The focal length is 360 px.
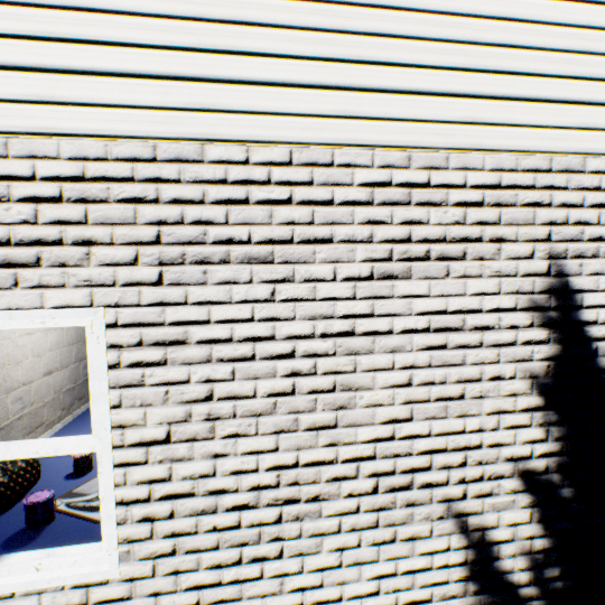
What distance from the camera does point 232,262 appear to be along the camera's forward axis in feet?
7.04

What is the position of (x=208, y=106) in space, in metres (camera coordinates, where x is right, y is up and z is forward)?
(-0.54, 1.13, 2.09)

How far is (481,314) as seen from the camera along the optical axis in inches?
94.9

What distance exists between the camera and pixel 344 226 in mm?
2243

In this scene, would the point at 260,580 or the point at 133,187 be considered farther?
the point at 260,580

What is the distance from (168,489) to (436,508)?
5.77 feet

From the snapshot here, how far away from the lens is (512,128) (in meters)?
2.39

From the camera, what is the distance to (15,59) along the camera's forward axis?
1935 millimetres

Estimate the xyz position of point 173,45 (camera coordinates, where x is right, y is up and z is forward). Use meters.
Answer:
(-0.73, 1.45, 2.05)

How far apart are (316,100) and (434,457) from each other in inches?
95.1

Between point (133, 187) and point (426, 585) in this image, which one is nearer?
point (133, 187)

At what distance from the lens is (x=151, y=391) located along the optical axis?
210 centimetres

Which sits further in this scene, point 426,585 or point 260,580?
point 426,585

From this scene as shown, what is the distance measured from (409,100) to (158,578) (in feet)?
10.9

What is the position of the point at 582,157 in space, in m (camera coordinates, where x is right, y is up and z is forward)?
(1.93, 1.00, 2.48)

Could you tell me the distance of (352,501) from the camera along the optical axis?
7.60 feet

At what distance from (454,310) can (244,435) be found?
1573 mm

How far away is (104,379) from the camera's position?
2.05 meters

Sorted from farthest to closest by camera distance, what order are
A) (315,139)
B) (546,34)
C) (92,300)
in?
(546,34) → (315,139) → (92,300)

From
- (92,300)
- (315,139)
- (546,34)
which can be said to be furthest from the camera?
(546,34)

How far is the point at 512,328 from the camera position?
8.04ft

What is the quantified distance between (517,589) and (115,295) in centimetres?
338

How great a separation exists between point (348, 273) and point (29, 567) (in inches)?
101
